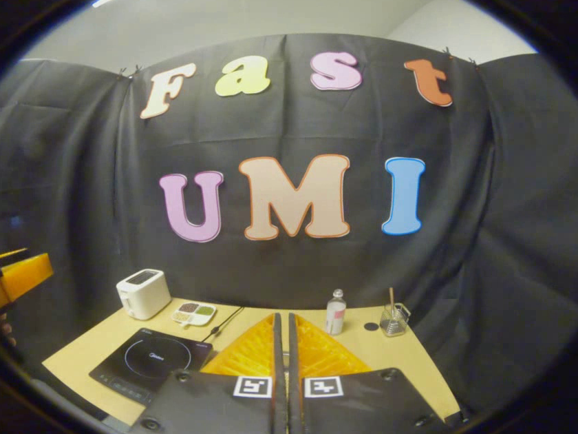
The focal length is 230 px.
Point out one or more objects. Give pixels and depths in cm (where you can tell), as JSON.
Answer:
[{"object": "small bottle", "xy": [336, 311], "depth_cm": 62.1}, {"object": "glass jar", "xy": [394, 319]}]

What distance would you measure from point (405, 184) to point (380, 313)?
0.566m

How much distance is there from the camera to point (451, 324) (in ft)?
2.311

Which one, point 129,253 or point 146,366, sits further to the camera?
point 129,253

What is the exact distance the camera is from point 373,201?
73.1 centimetres

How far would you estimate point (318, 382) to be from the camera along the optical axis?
0.201 feet

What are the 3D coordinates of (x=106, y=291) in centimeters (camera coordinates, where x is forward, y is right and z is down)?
(69.5, -83.2, 37.8)

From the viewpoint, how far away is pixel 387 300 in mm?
789

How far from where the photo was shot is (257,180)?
75.2 centimetres

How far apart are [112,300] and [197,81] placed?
117.5 cm

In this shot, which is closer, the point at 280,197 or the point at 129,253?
the point at 280,197

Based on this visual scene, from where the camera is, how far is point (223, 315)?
752 millimetres

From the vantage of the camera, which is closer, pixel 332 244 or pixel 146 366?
pixel 146 366

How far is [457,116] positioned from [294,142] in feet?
2.414

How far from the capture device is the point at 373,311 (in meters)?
0.759

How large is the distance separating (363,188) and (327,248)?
27.0 cm

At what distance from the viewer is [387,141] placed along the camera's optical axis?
2.285 feet

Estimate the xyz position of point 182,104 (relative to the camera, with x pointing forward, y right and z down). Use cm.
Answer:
(73.8, -44.1, -53.9)
